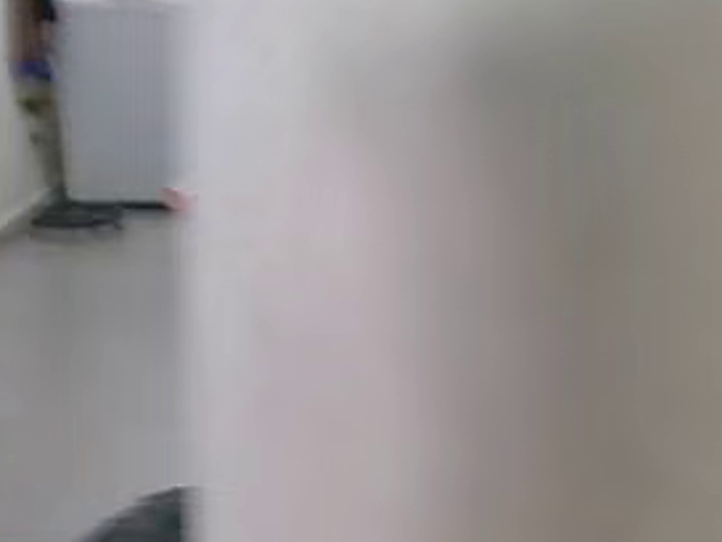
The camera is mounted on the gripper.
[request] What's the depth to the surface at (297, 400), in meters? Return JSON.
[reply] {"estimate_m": 0.053}
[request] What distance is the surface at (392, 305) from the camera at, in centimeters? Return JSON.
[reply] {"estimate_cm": 5.2}
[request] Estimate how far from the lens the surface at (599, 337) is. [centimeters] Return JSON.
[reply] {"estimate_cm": 5.2}
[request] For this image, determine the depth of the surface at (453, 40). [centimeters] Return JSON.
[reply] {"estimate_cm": 5.1}
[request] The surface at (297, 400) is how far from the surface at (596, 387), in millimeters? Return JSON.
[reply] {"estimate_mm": 15}
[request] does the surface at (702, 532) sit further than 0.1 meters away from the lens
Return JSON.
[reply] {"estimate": false}
